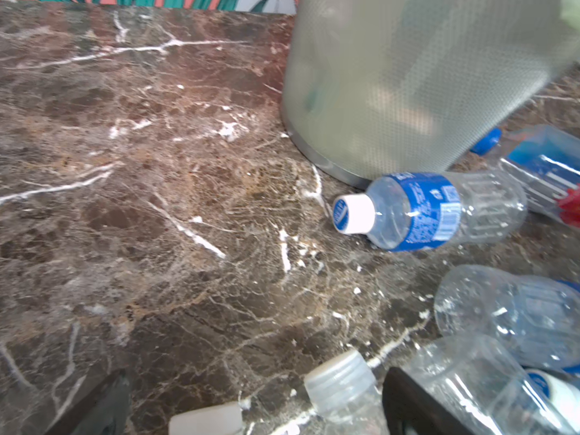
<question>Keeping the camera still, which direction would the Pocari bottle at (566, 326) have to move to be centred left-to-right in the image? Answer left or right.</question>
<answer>left</answer>
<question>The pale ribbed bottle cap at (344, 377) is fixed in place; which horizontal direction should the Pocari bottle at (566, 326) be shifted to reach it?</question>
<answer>left</answer>
